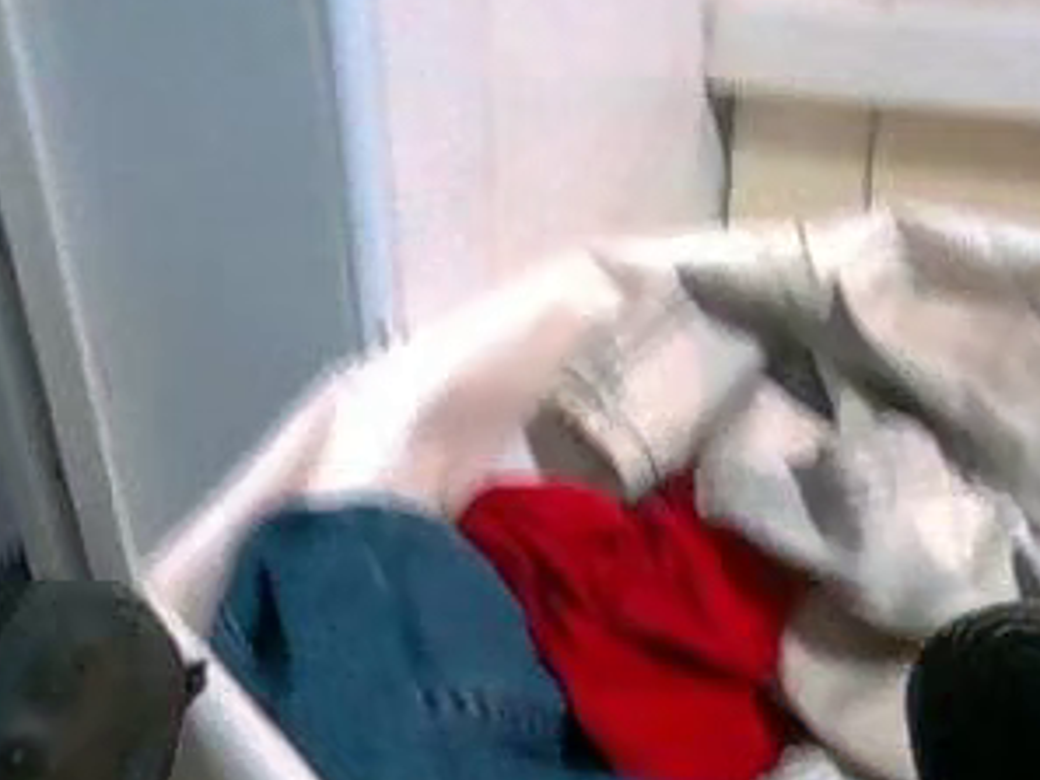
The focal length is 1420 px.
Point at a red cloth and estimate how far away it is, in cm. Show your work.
Position in the image: (653, 606)
Opposite edges: (500, 487), (789, 742)
Apparent span = √((789 − 500)² + (742 − 487)²) = 385 px
Physical span ≈ 11.5 cm
Distance = focal length × physical span / apparent span = 1420 × 11.5 / 385 = 42.4 cm
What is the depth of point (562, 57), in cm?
48.2
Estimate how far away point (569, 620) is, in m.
0.421
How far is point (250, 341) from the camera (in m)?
0.470
